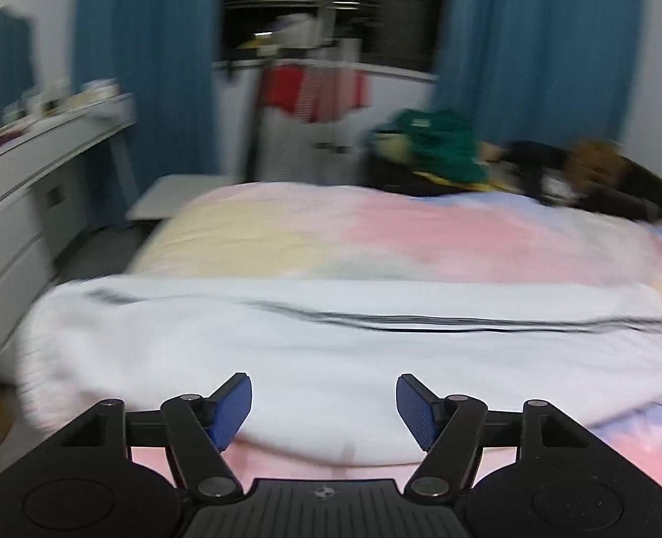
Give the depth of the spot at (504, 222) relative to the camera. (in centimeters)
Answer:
Close to 70.9 centimeters.
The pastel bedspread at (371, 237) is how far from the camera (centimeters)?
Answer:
62.6 centimeters.
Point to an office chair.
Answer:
I can't see the office chair here.
